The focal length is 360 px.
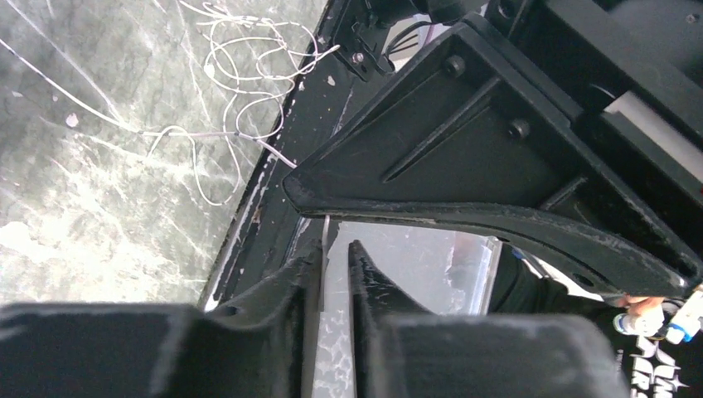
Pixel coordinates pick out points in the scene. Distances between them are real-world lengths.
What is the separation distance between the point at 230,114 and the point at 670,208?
0.30 m

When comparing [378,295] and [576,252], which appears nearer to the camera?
[378,295]

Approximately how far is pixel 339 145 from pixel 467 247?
0.56 meters

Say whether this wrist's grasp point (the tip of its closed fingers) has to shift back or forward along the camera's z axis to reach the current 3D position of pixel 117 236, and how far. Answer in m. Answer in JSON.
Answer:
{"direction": "forward", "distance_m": 0.107}

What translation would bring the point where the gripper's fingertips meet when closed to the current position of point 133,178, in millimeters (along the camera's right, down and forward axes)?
(-154, -34, 112)

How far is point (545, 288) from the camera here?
104.8 cm

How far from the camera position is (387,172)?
12.2cm

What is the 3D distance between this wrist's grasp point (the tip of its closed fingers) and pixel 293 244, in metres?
0.22

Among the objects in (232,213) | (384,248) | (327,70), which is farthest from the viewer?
(384,248)

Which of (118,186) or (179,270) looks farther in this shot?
(179,270)

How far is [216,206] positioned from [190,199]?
24 mm

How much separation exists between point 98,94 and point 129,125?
0.03 m

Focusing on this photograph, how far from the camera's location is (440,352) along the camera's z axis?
0.03 metres

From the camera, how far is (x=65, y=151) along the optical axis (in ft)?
0.76

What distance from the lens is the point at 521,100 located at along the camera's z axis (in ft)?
0.35

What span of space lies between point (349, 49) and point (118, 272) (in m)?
0.31

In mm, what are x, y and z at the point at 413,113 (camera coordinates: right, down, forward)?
(22, -30, 124)

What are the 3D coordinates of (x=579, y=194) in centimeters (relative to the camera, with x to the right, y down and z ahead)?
(6.8, -0.2, 10.6)

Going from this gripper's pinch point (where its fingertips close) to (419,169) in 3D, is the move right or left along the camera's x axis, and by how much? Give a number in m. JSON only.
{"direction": "right", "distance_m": 0.029}

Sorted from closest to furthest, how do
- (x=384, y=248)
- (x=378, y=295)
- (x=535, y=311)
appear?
(x=378, y=295), (x=384, y=248), (x=535, y=311)

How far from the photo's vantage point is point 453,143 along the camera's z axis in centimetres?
12.0

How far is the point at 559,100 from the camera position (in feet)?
0.34

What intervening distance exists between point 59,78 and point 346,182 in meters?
0.23

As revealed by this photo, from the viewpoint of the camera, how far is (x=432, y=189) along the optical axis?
4.67 inches

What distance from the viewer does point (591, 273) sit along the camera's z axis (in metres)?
0.12

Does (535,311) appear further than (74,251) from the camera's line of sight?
Yes

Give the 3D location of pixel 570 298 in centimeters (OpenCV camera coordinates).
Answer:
(62.3, 27.6, 100.4)
